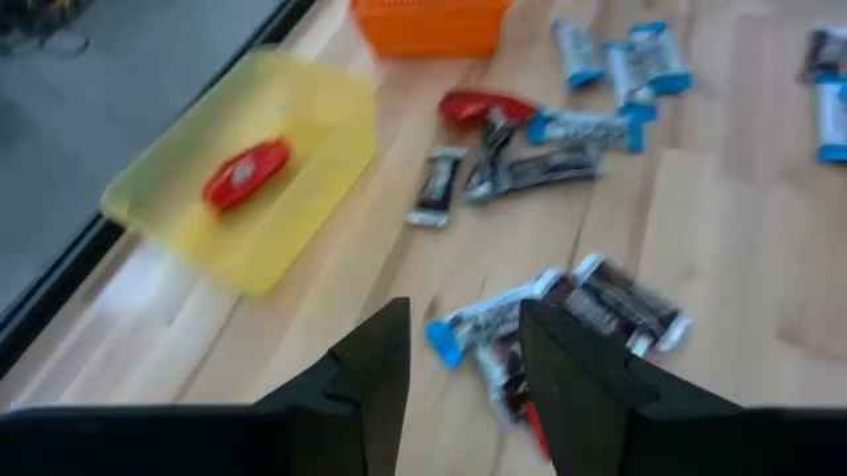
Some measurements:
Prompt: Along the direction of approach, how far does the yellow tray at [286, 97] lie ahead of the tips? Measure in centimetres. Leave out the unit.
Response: 31.9

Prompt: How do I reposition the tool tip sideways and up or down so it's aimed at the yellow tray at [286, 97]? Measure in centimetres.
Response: left by 14.1, up by 4.7

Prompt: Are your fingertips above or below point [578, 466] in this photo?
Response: above

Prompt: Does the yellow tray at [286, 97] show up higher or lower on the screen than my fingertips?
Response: higher

